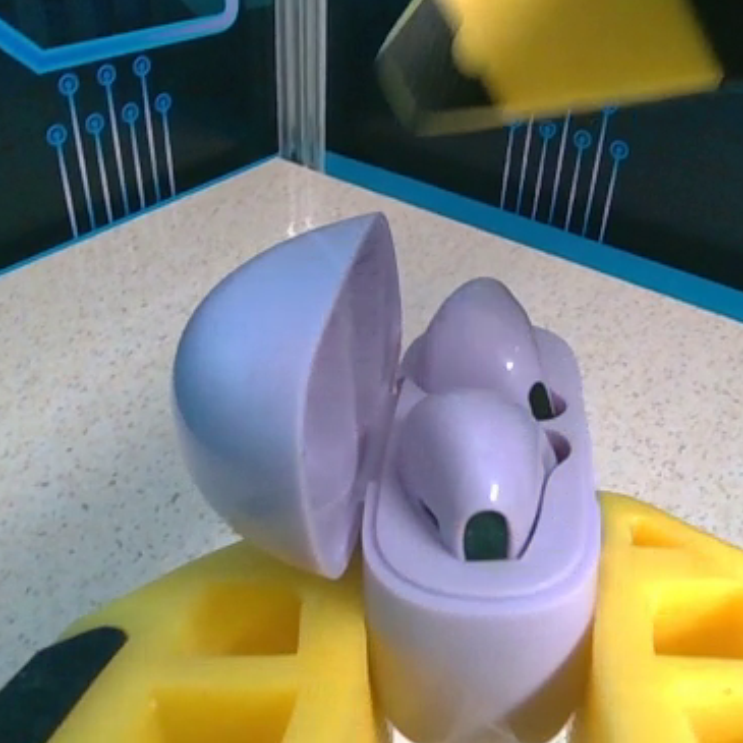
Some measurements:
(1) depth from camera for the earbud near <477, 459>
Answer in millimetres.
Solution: 61
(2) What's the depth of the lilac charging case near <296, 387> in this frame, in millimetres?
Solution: 59
